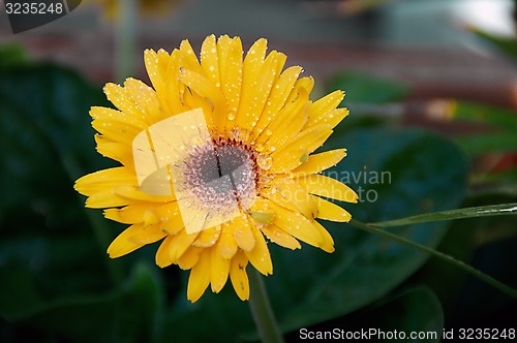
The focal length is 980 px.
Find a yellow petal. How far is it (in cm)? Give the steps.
Location: (232, 78)
Edge pixels: (231, 128), (232, 39)
Size in pixels = √((232 - 231)² + (128 - 39)²) = 89 px
Real size ≈ 2.9 cm
Distance = focal length × real size / size in pixels = 980 × 2.9 / 89 = 31.9 cm
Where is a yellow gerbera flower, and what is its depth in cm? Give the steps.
Location: (216, 161)
Edge pixels: (78, 180), (344, 155)
Size in pixels = √((344 - 78)² + (180 - 155)²) = 267 px
Real size ≈ 8.5 cm
Distance = focal length × real size / size in pixels = 980 × 8.5 / 267 = 31.2 cm
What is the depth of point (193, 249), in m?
0.302
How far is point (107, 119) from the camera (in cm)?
30.6
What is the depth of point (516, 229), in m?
0.497
